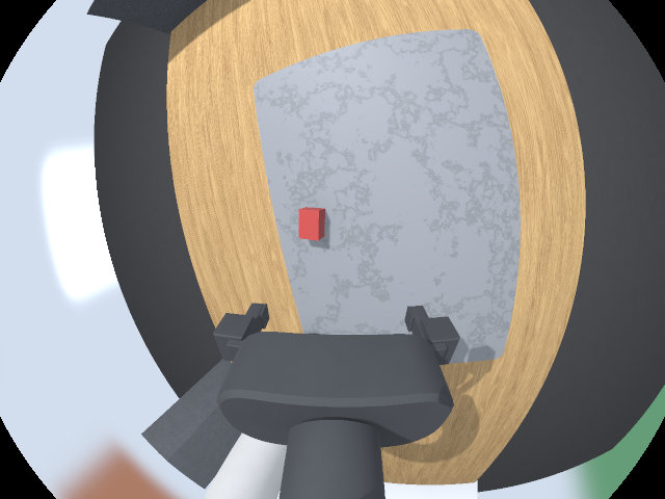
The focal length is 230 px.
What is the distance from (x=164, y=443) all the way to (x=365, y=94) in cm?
199.8

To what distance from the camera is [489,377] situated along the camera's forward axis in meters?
0.322

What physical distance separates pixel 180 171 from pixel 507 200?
61.6 cm

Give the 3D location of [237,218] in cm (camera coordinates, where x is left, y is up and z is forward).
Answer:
(17.5, 5.6, 40.0)

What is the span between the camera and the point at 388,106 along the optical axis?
26.5 centimetres

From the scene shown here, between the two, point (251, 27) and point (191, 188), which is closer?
point (251, 27)

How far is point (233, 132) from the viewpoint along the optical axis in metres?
0.352

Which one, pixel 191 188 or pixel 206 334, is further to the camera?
pixel 206 334

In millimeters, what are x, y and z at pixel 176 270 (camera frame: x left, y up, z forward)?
(1520, -207, 1891)

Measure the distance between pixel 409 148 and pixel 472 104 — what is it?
0.112 meters

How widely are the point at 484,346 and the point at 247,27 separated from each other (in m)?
0.728

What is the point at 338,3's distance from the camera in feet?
0.731

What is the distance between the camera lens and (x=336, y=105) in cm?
28.6

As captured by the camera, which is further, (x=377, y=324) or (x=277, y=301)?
(x=277, y=301)

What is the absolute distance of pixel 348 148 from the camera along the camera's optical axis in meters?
0.300

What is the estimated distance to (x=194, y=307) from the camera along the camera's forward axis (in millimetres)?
1942

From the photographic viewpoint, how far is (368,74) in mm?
257
